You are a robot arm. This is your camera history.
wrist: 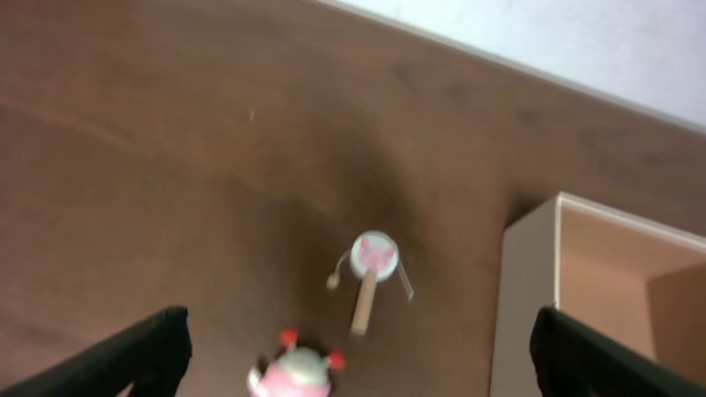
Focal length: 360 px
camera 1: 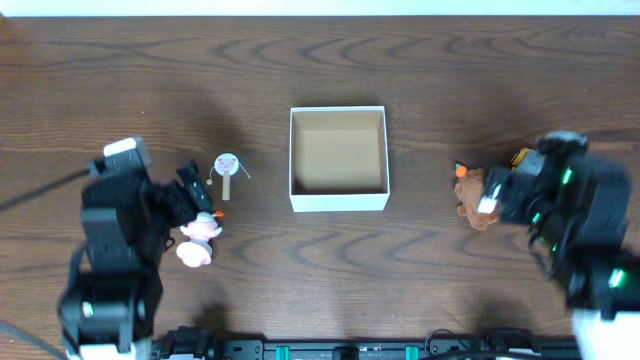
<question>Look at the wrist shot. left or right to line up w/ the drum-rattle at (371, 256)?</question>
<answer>Right.</answer>
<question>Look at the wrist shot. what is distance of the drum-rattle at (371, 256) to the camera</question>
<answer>Around 38cm.</answer>
